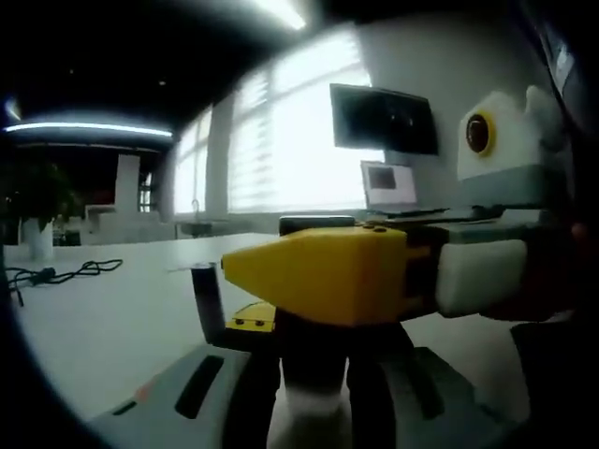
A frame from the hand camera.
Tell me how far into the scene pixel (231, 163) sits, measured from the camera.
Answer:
Maybe 2.23 m.
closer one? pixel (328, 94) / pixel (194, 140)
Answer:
Pixel (328, 94) is closest.
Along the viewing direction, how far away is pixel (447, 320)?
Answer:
Roughly 0.17 m.
